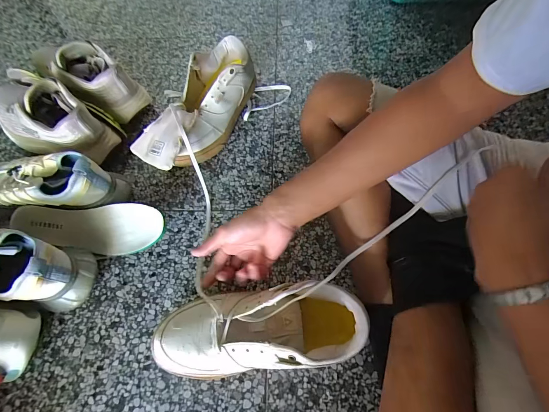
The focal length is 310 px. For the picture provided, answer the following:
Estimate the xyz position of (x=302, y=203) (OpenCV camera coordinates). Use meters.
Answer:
(0.035, -0.003, 0.399)

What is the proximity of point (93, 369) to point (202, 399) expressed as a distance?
6.61 inches

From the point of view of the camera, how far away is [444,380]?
313 millimetres

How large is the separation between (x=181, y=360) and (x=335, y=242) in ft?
0.940

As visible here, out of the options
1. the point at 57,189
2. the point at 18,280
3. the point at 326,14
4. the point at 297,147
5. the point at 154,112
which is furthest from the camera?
the point at 326,14

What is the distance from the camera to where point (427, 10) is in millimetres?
810

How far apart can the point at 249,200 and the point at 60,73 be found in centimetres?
43.4

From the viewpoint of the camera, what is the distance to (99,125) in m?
0.583

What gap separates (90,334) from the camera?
0.478 metres

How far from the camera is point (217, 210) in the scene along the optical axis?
564 millimetres

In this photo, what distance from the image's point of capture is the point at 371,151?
0.372 meters

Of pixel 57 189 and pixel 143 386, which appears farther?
pixel 57 189

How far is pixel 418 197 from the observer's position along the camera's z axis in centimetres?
41.8

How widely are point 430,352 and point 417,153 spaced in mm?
222

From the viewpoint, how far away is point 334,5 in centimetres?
84.5

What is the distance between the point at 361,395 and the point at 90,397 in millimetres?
376

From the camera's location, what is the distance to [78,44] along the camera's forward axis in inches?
23.45

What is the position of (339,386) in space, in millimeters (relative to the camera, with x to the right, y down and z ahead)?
(89, 247, 429)

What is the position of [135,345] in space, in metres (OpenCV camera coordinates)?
(-0.208, 0.208, 0.467)

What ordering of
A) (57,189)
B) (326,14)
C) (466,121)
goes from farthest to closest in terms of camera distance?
(326,14) > (57,189) > (466,121)

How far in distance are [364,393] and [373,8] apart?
0.887 meters

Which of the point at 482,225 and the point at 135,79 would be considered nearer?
the point at 482,225

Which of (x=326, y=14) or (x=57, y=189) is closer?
(x=57, y=189)
